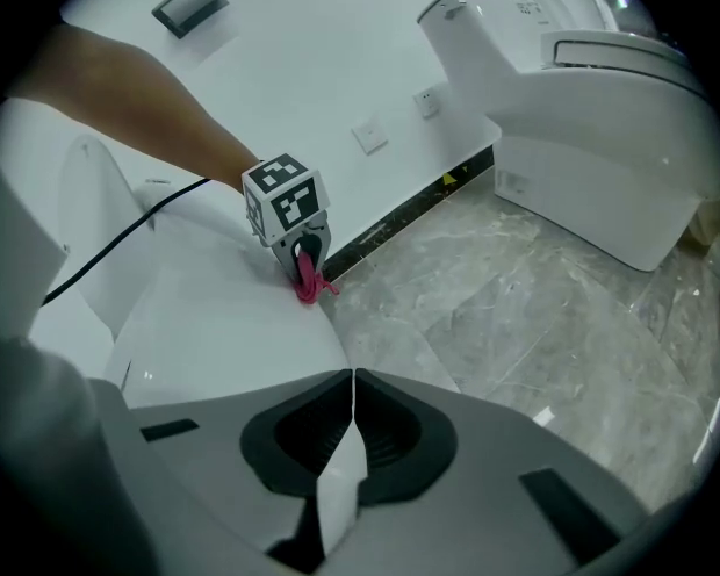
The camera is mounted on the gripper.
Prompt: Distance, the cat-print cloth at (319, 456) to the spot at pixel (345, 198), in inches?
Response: Not found

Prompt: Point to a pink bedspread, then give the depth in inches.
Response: Not visible

Prompt: Is the distance from the camera to the spot at pixel (512, 249) greater than the distance to the spot at pixel (398, 207)?
Response: No

